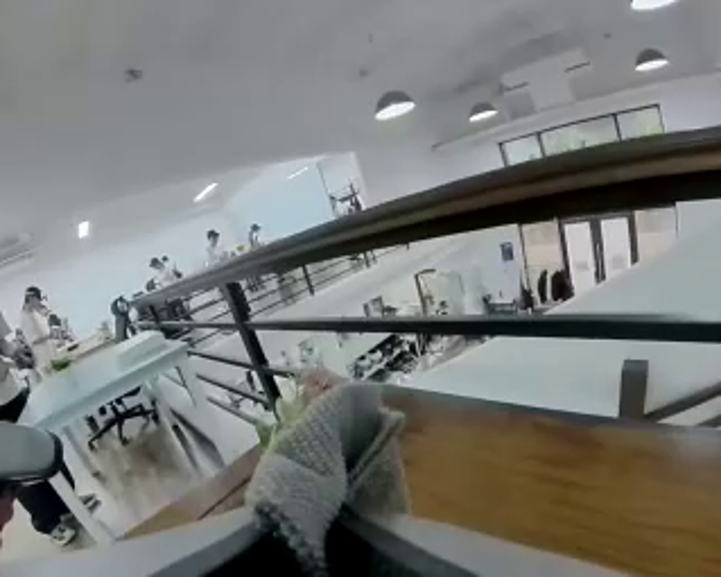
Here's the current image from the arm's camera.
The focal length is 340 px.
Measured from the camera, the cloth at x=324, y=462 is 0.09 metres away.
In the depth comparison of the point at x=114, y=134 and the point at x=534, y=417, the closer one is the point at x=534, y=417.
The point at x=172, y=57 lies at roughly 2.88 metres from the camera.
The point at x=238, y=48 has a depth from the camera of 3.21 metres.
The depth at the point at x=500, y=240 is 6.32 metres.
Of the two, the point at x=28, y=98 and the point at x=482, y=526, the one nearest the camera is the point at x=482, y=526.
The Euclidean distance from the cloth at x=324, y=462 to the point at x=172, y=57 measures 4.12 metres.
